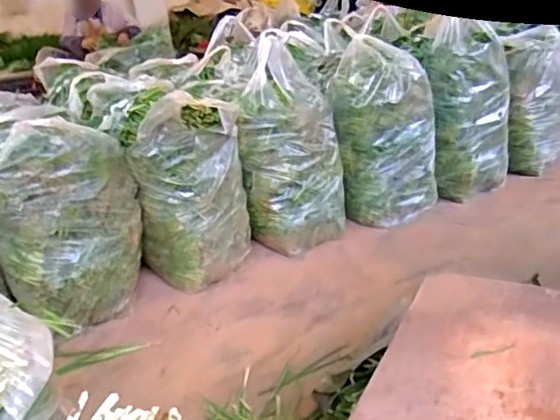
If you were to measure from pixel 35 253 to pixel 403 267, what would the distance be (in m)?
0.96

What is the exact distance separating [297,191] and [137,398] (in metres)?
0.74

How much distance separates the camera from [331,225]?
170.7cm

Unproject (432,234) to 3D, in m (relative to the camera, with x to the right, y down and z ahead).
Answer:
(0.469, 0.075, 1.754)

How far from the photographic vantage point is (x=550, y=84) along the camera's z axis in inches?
78.66

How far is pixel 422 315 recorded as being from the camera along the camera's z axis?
0.73 m

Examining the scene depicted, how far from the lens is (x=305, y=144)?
161.9 cm

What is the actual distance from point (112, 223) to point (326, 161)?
24.99 inches

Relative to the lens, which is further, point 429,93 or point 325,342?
point 429,93

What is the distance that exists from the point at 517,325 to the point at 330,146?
3.402ft

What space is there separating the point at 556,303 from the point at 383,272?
842 millimetres

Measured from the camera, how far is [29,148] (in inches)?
49.69

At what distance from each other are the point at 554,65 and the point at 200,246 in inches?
55.96

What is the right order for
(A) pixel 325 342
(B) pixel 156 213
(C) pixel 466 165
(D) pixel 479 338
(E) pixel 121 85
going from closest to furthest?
(D) pixel 479 338 → (A) pixel 325 342 → (B) pixel 156 213 → (E) pixel 121 85 → (C) pixel 466 165

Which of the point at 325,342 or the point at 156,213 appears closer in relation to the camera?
the point at 325,342

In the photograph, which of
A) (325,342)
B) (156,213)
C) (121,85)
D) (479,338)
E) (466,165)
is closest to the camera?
(479,338)

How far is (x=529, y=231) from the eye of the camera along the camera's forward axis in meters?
1.68

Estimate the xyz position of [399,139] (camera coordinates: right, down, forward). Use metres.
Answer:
(0.361, -0.213, 1.716)

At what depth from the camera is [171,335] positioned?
136.7cm

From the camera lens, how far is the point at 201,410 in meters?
1.12

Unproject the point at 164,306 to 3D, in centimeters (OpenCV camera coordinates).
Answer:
(-30.1, 25.0, 147.7)

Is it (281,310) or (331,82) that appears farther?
(331,82)

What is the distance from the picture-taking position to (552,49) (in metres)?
1.98
